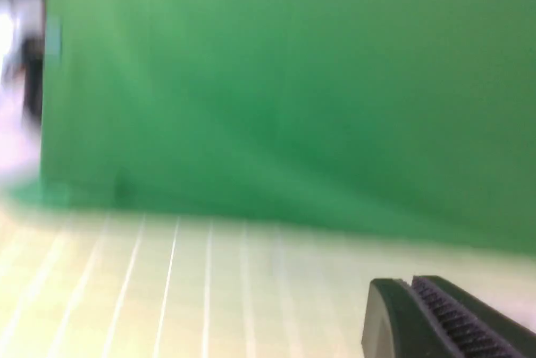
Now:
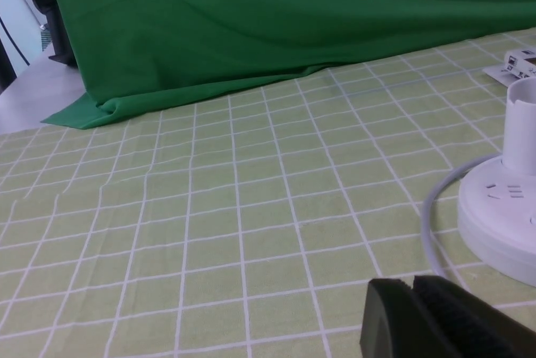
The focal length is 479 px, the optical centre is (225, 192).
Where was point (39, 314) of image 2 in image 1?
out of view
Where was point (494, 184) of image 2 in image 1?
out of view
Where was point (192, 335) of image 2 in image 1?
out of view
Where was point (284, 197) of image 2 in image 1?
out of view
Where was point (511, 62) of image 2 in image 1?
hidden
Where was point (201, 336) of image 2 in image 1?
out of view
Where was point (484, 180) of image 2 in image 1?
out of view
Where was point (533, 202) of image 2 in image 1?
out of view
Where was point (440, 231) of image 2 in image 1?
out of view
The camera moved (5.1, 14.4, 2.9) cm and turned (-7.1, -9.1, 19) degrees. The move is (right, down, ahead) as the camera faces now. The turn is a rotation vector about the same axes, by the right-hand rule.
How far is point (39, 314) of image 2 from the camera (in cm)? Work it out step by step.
Same point in image 1: out of view, so can't triangulate
Depth ≈ 38.1 cm
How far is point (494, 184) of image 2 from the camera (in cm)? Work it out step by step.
Same point in image 1: out of view, so can't triangulate
Depth ≈ 34.6 cm
